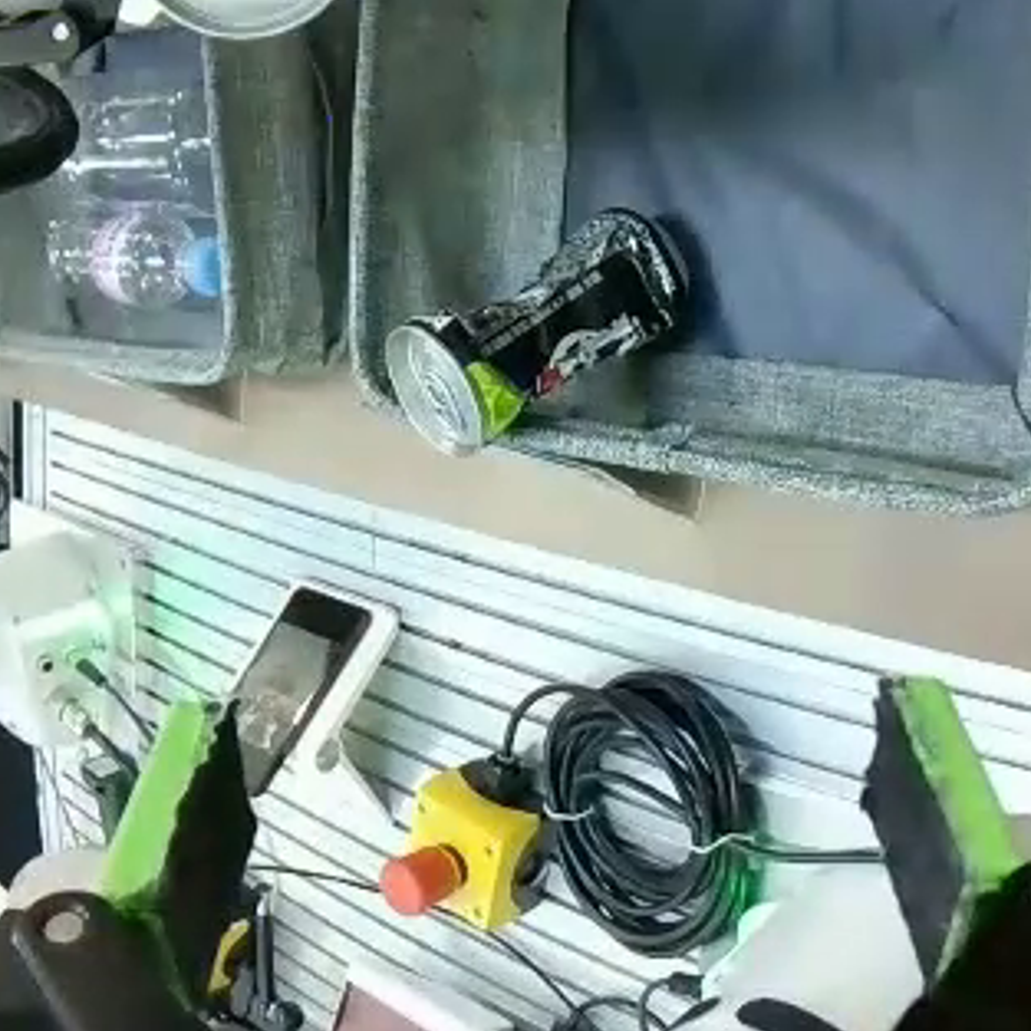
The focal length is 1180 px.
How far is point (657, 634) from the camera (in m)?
0.653
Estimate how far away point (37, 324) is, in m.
0.723
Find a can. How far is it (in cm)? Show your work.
Pixel: (607, 301)
Edge pixels: (402, 408), (678, 254)
Size in pixels = √((678 - 402)² + (408 - 254)²) = 316 px
Real size ≈ 12.0 cm
Depth = focal length × real size / size in pixels = 1180 × 12.0 / 316 = 44.8 cm
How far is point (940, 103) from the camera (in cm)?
39.4
